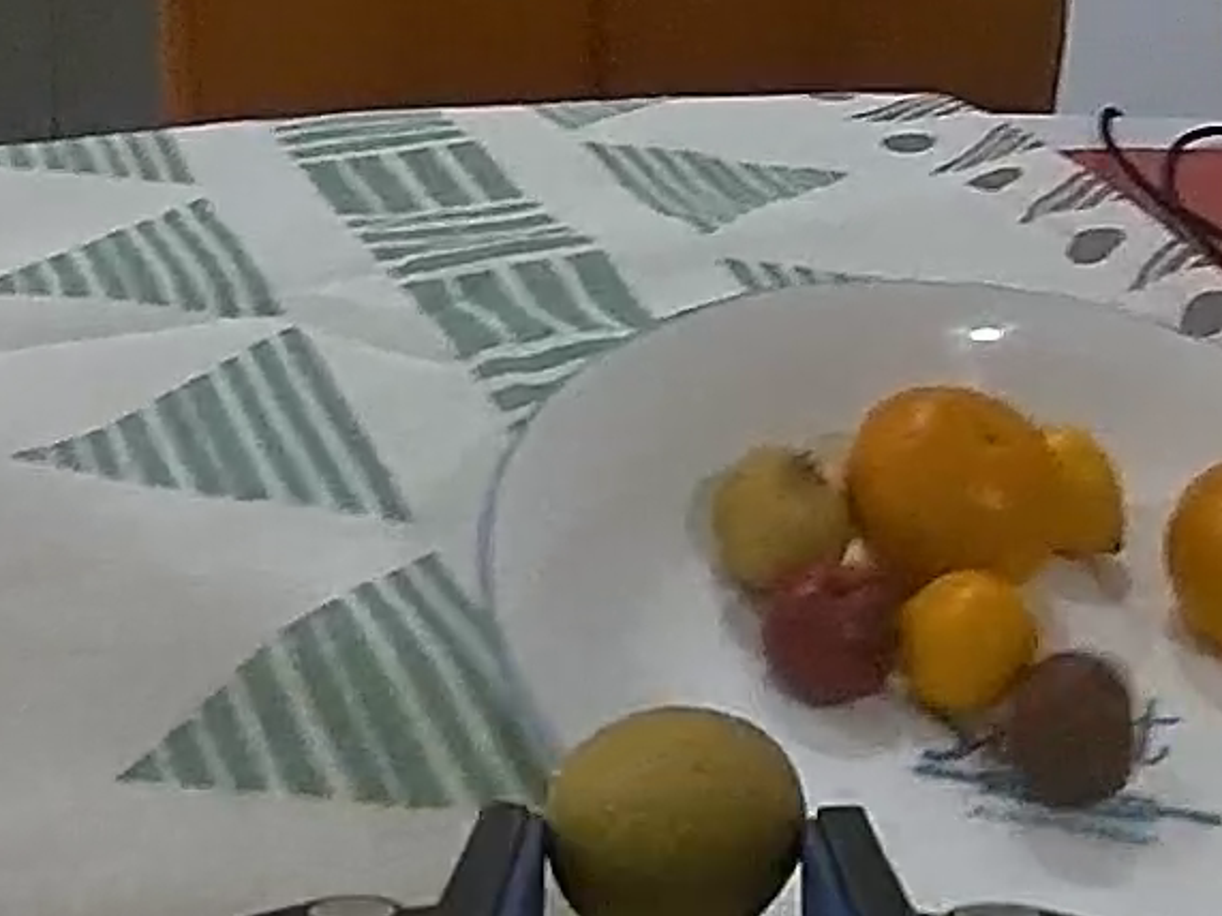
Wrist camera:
[request] Looking at the small red fruit near x=833, y=619, would the yellow-green round fruit near x=679, y=812 have to come closer to the camera or go farther from it to end up there?
[reply] farther
[request] Does the small red fruit near x=833, y=619 measure wider than 10 millimetres? Reply YES or NO.
[reply] YES
[request] Say right or left: which way should the small red fruit near x=833, y=619 move to be centred horizontally in this photo?
[reply] left
